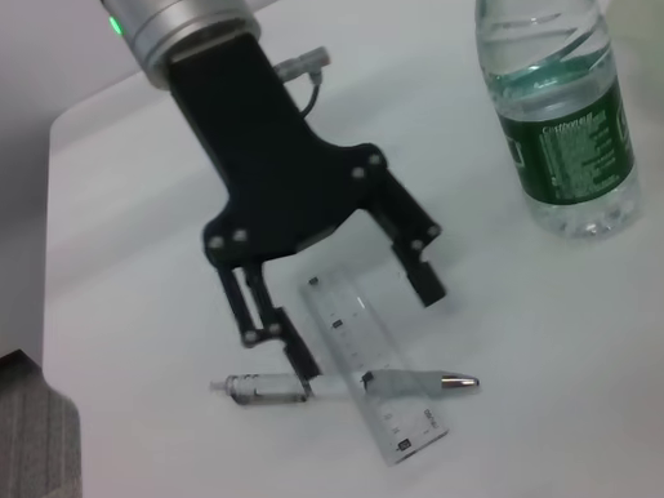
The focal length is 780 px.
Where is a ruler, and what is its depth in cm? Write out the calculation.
Location: (404, 423)
Endpoints: (343, 377), (396, 347)
Size in pixels = √((396 − 343)² + (377 − 347)²) = 61 px
True size ≈ 3.0 cm
Distance from the camera = focal length × true size ÷ size in pixels = 780 × 3.0 ÷ 61 = 38.4 cm
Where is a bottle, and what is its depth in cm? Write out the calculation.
Location: (544, 48)
Endpoints: (485, 79), (610, 51)
Size in pixels = √((610 − 485)² + (79 − 51)²) = 128 px
True size ≈ 5.7 cm
Distance from the camera = focal length × true size ÷ size in pixels = 780 × 5.7 ÷ 128 = 34.7 cm
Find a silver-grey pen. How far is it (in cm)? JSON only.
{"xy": [380, 383], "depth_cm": 37.4}
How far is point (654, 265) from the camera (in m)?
0.381
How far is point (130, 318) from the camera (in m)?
0.498
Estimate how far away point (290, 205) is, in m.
0.323
